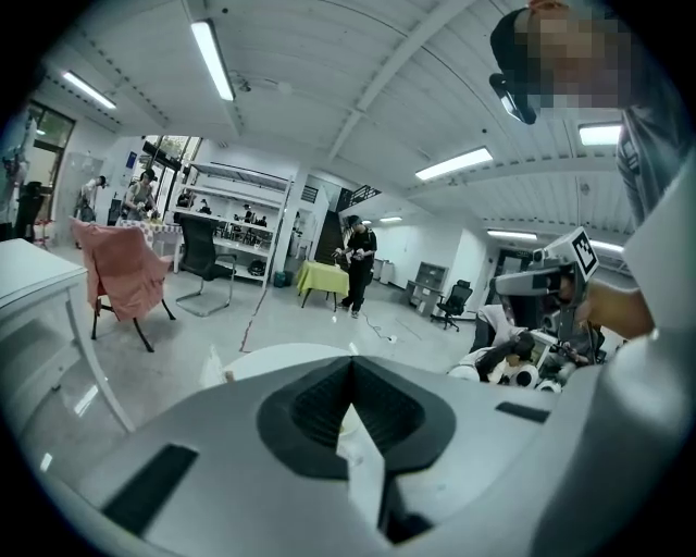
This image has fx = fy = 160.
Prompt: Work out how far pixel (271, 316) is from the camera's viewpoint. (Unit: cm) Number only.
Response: 184

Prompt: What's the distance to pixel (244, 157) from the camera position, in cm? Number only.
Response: 516

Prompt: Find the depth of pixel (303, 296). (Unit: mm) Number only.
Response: 2796

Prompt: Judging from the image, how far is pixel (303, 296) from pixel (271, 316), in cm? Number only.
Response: 97

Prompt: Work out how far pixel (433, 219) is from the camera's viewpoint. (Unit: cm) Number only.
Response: 402

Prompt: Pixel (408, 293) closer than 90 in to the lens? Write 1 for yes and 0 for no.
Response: 0

